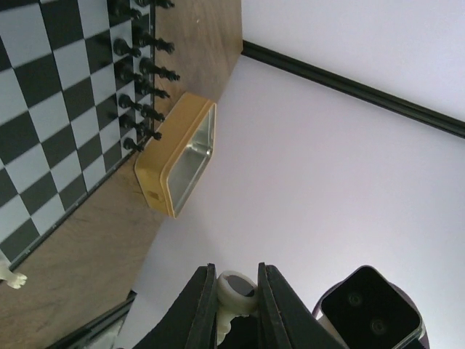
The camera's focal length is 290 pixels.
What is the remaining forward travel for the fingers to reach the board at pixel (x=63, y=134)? approximately 16.7 centimeters
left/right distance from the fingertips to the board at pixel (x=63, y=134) left 15.1 centimeters
